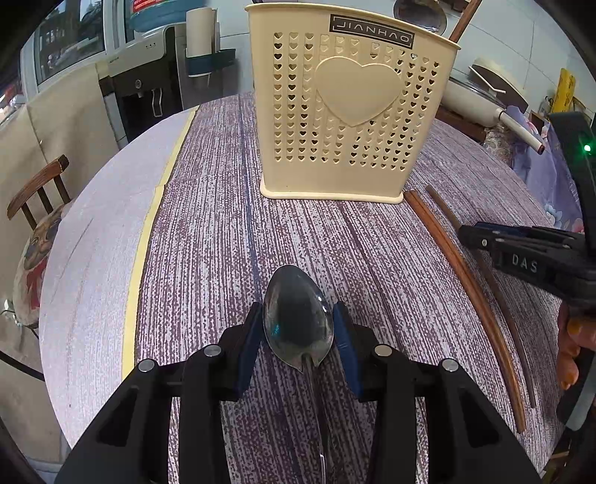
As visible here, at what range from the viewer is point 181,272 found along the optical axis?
0.142 meters

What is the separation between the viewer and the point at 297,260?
0.153m

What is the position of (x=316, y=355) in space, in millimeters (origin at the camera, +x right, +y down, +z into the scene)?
(9, 53, 105)

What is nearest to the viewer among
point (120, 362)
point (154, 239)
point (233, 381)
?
point (233, 381)

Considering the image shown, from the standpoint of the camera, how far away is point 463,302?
0.134m

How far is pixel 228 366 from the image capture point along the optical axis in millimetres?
71

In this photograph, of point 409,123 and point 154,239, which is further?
point 154,239

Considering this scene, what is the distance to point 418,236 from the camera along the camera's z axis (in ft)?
0.561

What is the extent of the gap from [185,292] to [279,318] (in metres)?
0.068

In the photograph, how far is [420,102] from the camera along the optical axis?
0.117 metres

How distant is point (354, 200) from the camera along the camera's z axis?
191mm

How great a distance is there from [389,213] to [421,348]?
11.6 cm

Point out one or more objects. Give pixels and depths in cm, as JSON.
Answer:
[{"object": "counter", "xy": [209, 238], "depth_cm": 16.0}, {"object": "spoon", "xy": [295, 312], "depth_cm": 11.1}, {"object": "holder", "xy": [346, 111], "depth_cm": 12.8}]

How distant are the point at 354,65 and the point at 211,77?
0.682 metres

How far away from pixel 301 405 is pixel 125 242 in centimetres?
18.2

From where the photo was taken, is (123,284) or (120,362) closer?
(120,362)

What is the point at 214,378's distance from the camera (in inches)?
2.53

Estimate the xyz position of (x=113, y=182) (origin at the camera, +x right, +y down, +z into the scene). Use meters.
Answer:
(-0.237, -0.087, 0.210)
